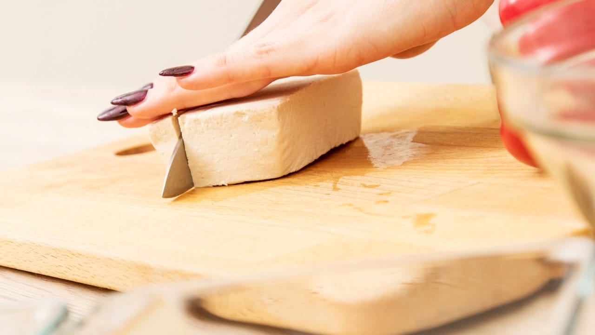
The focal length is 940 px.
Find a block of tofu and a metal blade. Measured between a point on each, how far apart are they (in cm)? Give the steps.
Block of tofu: at (265, 129), depth ≈ 44.5 cm
Metal blade: at (177, 173), depth ≈ 45.5 cm
Difference across the image ≈ 4.7 cm
Depth difference = 45.5 - 44.5 = 1.0 cm
Straight-line distance = √(difference across the image² + depth difference²) = √(4.7² + 1.0²) = 4.8 cm
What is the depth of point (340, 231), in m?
0.38
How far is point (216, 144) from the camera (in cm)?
45.5
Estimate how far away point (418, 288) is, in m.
0.27
